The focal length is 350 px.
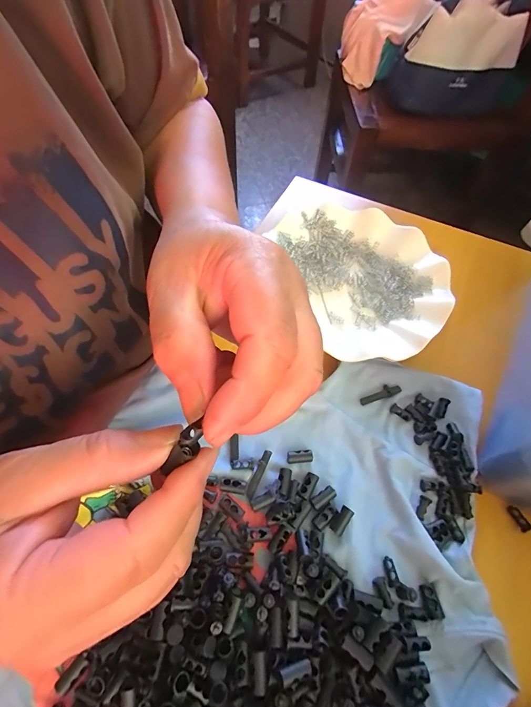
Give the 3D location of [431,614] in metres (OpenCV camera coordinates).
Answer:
(0.100, 0.158, 0.209)

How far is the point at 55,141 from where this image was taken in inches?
6.20

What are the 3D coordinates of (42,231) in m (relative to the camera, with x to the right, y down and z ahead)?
(-0.106, -0.058, 0.164)

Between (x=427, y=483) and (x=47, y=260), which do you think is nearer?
(x=47, y=260)

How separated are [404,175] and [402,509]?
129.9 centimetres

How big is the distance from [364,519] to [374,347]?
0.133 metres

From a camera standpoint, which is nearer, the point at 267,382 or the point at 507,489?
the point at 267,382

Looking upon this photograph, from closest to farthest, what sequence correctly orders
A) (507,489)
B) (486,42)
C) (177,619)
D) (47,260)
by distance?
1. (47,260)
2. (177,619)
3. (507,489)
4. (486,42)

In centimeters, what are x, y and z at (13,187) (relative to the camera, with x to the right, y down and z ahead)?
(-11.0, -7.3, 15.2)

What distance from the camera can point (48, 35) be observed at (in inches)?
6.17

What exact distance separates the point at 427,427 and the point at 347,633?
0.147m

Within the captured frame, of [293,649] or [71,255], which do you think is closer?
[71,255]

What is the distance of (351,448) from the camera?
262mm

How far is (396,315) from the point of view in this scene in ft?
1.044

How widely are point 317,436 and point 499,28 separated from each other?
3.172ft

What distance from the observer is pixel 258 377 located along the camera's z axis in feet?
0.365

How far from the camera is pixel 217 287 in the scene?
13.4cm

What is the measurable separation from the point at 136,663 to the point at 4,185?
24.8 centimetres

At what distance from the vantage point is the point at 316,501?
0.774 ft

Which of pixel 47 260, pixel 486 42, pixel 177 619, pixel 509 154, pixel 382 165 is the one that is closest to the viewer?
pixel 47 260

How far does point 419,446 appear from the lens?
0.265 m

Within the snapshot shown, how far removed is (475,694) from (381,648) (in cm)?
5.9

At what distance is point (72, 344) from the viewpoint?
0.192 m
